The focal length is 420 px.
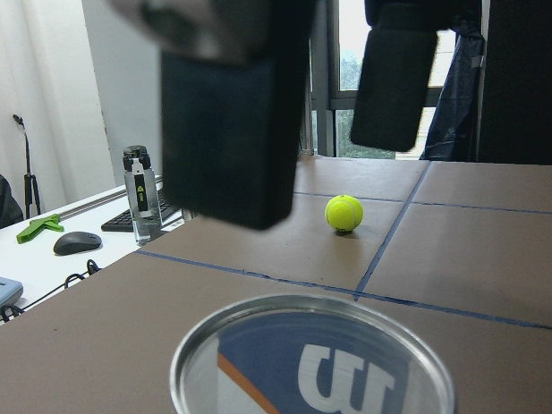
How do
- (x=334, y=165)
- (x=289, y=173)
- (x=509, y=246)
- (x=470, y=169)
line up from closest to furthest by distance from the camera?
(x=289, y=173) → (x=509, y=246) → (x=470, y=169) → (x=334, y=165)

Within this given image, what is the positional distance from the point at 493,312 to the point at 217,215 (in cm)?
46.1

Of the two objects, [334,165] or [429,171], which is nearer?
[429,171]

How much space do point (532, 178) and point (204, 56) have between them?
109.0 centimetres

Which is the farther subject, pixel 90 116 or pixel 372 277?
pixel 90 116

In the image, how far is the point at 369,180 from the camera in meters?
1.079

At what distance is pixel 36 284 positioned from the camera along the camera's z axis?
0.841 m

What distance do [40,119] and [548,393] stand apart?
2.678m

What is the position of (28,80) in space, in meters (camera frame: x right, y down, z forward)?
(-1.394, -0.715, 2.333)

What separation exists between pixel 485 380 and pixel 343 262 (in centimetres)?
27.9

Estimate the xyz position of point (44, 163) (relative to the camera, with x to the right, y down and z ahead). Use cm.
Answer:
(-137.6, -26.1, 246.5)

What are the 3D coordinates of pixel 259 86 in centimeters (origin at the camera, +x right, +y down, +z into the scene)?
(-0.4, -3.3, 11.5)

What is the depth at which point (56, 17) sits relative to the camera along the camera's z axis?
7.180 ft

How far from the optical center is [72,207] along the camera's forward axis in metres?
1.309

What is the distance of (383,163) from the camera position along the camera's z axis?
1254mm

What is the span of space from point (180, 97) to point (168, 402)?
1.130ft

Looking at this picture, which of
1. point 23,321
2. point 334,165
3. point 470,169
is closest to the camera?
point 23,321

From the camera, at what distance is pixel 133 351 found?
1.516 feet

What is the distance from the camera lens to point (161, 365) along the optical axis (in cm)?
43.8

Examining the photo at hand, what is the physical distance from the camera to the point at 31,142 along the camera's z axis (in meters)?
2.420

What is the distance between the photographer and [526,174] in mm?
1036

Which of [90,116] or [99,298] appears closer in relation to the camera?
[99,298]

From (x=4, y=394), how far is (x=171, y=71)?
0.435 metres
